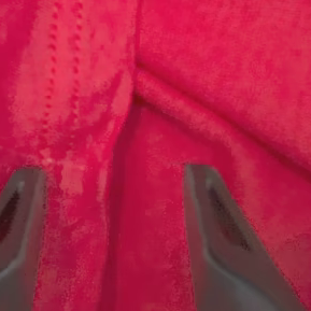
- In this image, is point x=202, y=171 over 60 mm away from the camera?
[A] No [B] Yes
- B
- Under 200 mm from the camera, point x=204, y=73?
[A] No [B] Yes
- B
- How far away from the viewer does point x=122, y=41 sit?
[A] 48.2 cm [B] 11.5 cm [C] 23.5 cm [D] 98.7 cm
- B
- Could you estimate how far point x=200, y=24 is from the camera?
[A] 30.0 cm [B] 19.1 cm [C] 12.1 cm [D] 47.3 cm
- C
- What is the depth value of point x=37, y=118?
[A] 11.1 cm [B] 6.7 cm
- A
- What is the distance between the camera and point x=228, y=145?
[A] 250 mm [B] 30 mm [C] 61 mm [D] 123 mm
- D
